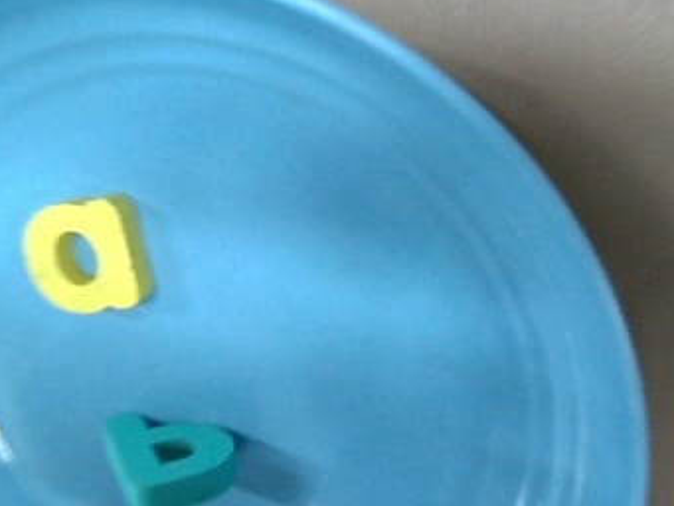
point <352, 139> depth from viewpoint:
0.15m.
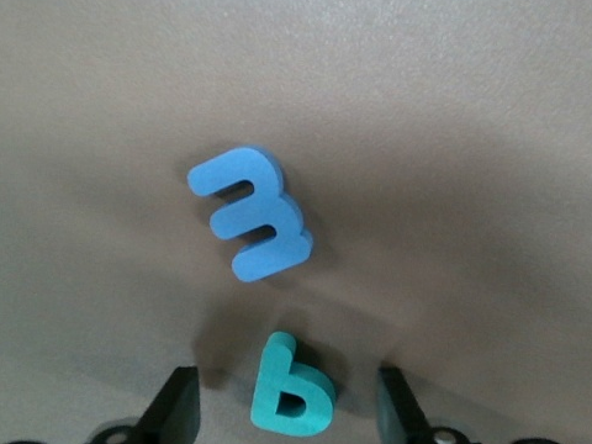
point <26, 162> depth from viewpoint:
0.15m.
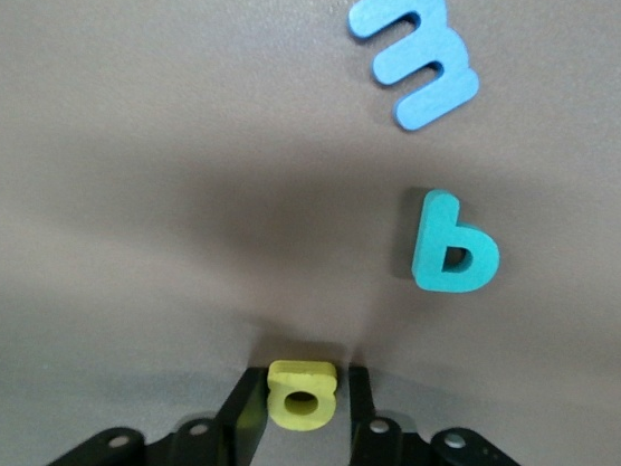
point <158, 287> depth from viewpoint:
0.14m.
